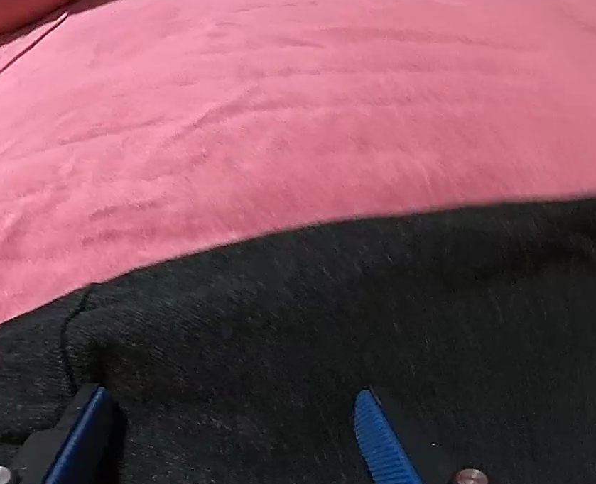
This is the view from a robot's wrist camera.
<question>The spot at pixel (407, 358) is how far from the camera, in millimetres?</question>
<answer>142 mm</answer>
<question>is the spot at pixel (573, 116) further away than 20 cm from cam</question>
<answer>yes</answer>
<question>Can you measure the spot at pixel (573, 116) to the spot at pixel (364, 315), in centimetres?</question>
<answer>27.1 cm</answer>
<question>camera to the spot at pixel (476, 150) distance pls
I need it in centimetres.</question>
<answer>24.8 cm</answer>
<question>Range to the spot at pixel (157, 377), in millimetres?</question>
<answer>128 mm</answer>
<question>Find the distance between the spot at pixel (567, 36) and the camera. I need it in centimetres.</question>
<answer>39.8 cm</answer>
